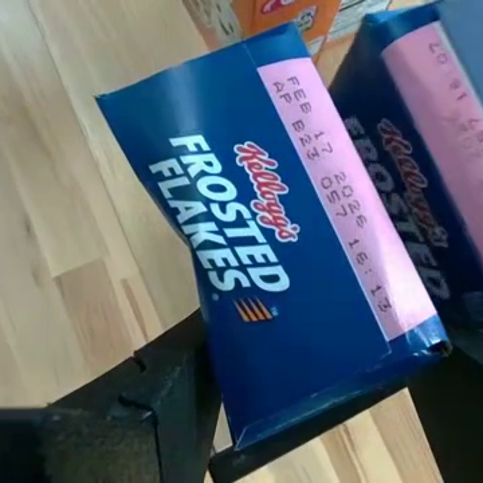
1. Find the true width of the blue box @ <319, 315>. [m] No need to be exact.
0.04
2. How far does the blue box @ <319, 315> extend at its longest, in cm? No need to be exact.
7
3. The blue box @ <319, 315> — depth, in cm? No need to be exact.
7
